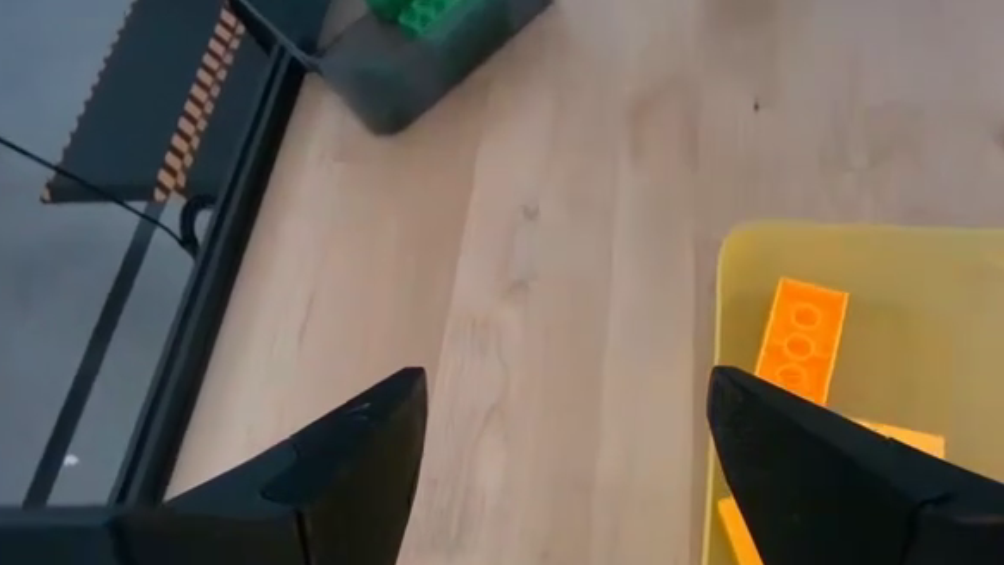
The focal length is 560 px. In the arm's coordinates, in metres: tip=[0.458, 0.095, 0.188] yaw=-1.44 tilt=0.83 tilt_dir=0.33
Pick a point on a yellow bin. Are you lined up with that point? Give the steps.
Yellow bin: at (949, 359)
Where the gripper would land, going straight down: (618, 508)
Gap right in the picture ≈ 0.159 m
Gap up in the picture ≈ 0.061 m
Picture right, in the arm's axes = (cos(yaw), sin(yaw)) = (cos(-1.44), sin(-1.44)) = (0.130, -0.991)
Picture up, in the arm's axes = (-sin(yaw), cos(yaw)) = (0.991, 0.130)
Move = gap right × picture right + gap up × picture up = 0.159 × (0.130, -0.991) + 0.061 × (0.991, 0.130) = (0.081, -0.150) m
Goal = tip + move = (0.458, 0.095) + (0.081, -0.150) = (0.539, -0.055) m
Length of the move = √(0.081² + (-0.150)²) = 0.170 m
Lined up (within 0.02 m)? 0.170 ≥ 0.02, so no
